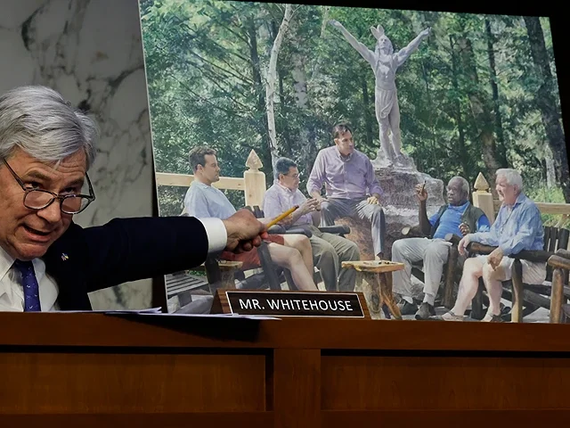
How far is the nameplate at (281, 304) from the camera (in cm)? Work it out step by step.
Edge pixels: (212, 301), (367, 305)
Actual size ≈ 27.5 cm
Apparent size = √((367 − 212)² + (305 − 301)²) = 155 px
Focal length ≈ 2130 px
Depth = focal length × actual size ÷ apparent size = 2130 × 27.5 ÷ 155 = 377.9 cm
